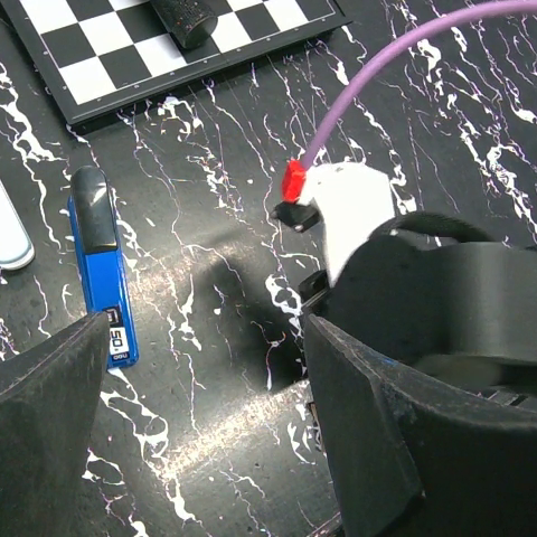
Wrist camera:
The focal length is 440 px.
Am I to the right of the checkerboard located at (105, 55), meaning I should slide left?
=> yes
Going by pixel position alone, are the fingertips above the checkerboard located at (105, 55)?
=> no
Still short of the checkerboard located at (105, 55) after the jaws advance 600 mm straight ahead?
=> no
